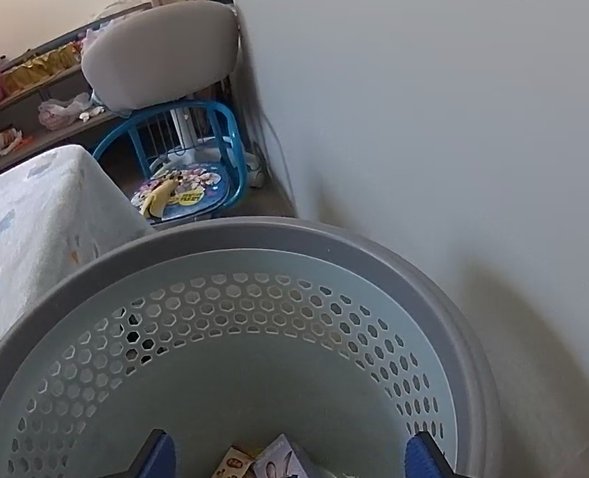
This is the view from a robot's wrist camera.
<question>Find the real distance, not the image one, between pixel (160, 297) and pixel (587, 262). (in inches) Round it.</question>
<answer>Best guess: 10 inches.</answer>
<question>please estimate depth for the grey perforated trash basket @ (457, 343)
(in inches) Round it. Don't guess: give unknown if it isn't shown.</question>
<answer>Approximately 7 inches.</answer>
